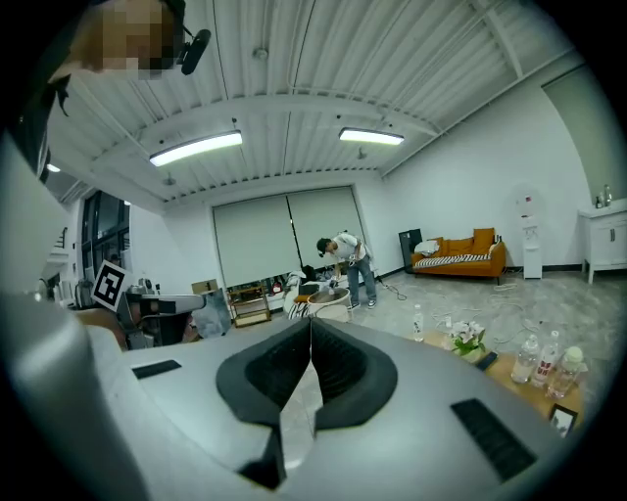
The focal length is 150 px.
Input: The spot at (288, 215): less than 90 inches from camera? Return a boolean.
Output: false
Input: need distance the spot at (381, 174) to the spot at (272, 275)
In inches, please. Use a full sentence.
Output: The distance from the spot at (381, 174) to the spot at (272, 275) is 152.7 inches.
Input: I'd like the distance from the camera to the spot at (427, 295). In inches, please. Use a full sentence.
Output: The spot at (427, 295) appears at a camera distance of 76.3 inches.
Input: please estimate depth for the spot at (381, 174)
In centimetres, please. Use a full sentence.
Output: From the viewpoint of this photo, the spot at (381, 174) is 366.4 centimetres away.
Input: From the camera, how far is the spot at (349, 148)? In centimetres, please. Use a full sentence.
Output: The estimated depth of the spot at (349, 148) from the camera is 255.8 centimetres.
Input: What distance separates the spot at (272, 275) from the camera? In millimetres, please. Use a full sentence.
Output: The spot at (272, 275) has a depth from the camera of 3199 millimetres.
